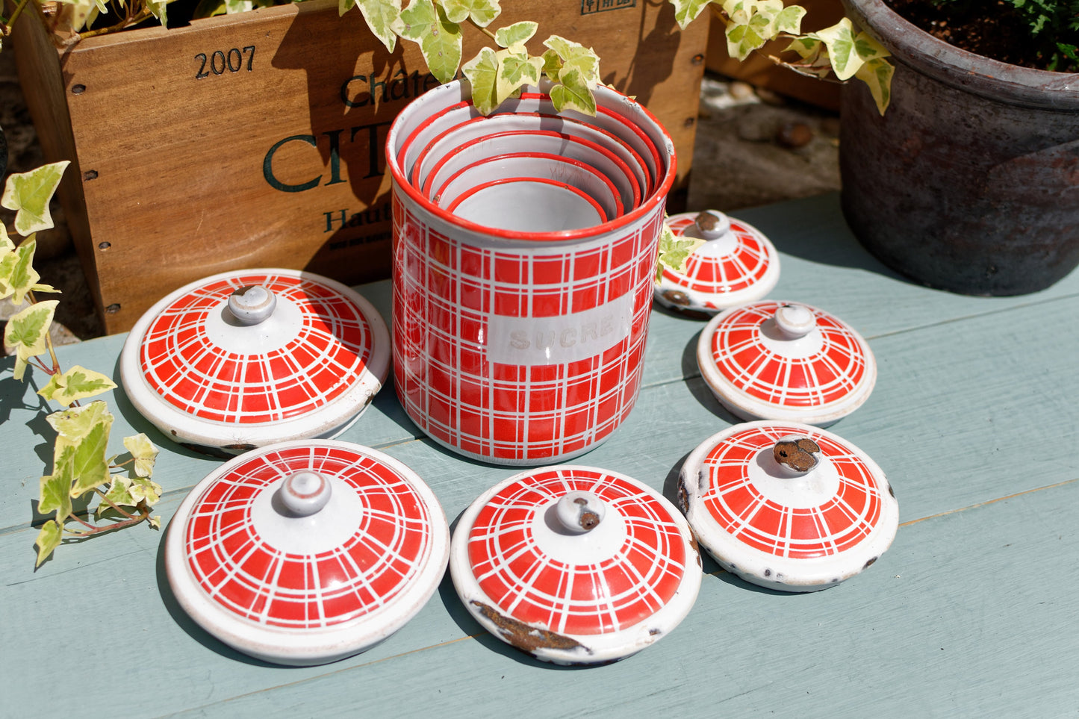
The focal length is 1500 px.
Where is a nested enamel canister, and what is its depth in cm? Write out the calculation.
Location: (519, 313)
Edge pixels: (513, 462), (596, 89)
Apparent span = √((596 − 513)² + (462 − 89)²) = 382 px
Real span ≈ 20.3 cm
Distance from the camera = focal length × real span ÷ apparent span = 1500 × 20.3 ÷ 382 = 79.7 cm
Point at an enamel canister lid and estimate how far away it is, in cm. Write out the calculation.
Location: (305, 549)
Edge pixels: (165, 567), (448, 532)
Apparent span = √((448 − 165)² + (567 − 532)²) = 285 px
Real span ≈ 14.2 cm
Distance from the camera = focal length × real span ÷ apparent span = 1500 × 14.2 ÷ 285 = 74.7 cm
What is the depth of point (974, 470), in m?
0.880
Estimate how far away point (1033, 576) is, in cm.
82.4
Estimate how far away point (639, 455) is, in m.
0.877
